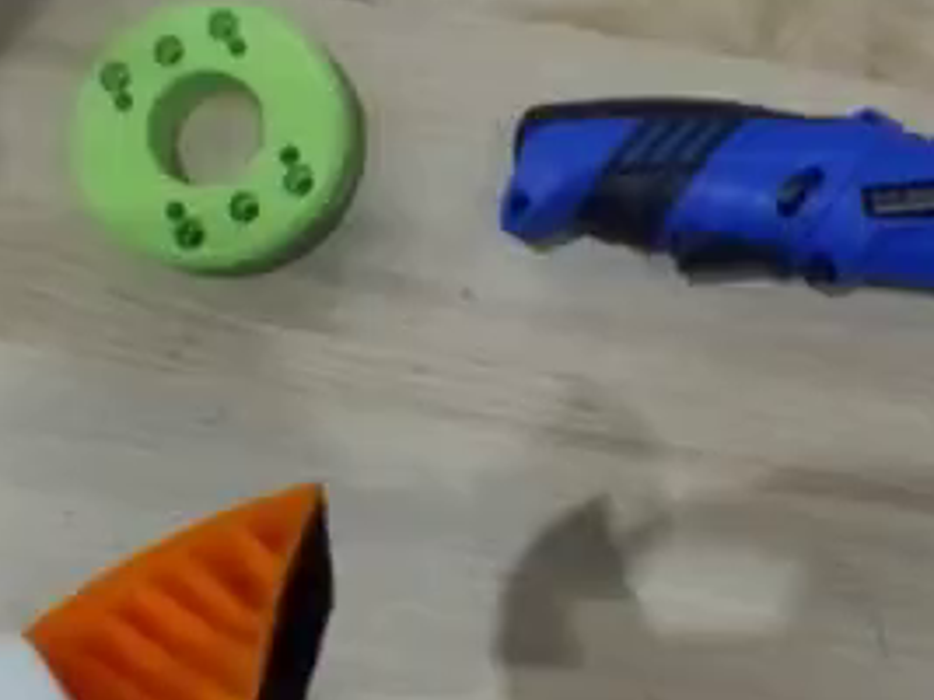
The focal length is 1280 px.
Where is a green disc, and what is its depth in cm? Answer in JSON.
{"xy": [215, 225], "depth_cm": 40.3}
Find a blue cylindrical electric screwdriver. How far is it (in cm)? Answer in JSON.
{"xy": [837, 204], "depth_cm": 37.4}
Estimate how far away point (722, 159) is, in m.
0.381
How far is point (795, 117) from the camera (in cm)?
39.2
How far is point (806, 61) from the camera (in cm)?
42.1
